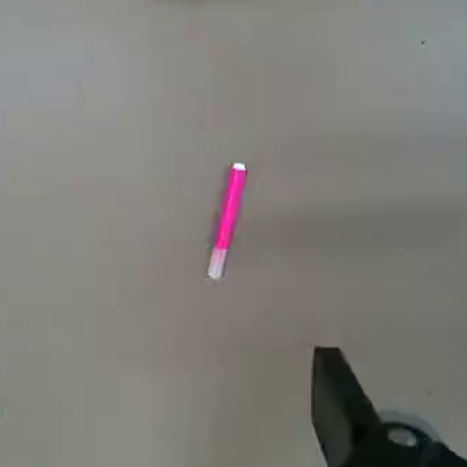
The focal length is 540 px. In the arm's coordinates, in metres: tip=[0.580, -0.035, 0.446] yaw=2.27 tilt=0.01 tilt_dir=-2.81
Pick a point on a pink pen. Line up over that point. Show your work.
Pink pen: pixel (236, 173)
Where the gripper would land: (183, 182)
Error right in the image ≈ 0.058 m
Error up in the image ≈ 0.010 m
Image right, in the arm's axes = (cos(yaw), sin(yaw)) = (cos(2.27), sin(2.27)) = (-0.644, 0.765)
Image up, in the arm's axes = (-sin(yaw), cos(yaw)) = (-0.765, -0.644)
Move = error right × image right + error up × image up = 0.058 × (-0.644, 0.765) + 0.010 × (-0.765, -0.644) = (-0.045, 0.038) m
New position = tip + move = (0.580, -0.035) + (-0.045, 0.038) = (0.535, 0.003) m
Length of the move = √((-0.045)² + 0.038²) = 0.059 m
Lined up before the move (within 0.02 m)? 0.059 ≥ 0.02, so no
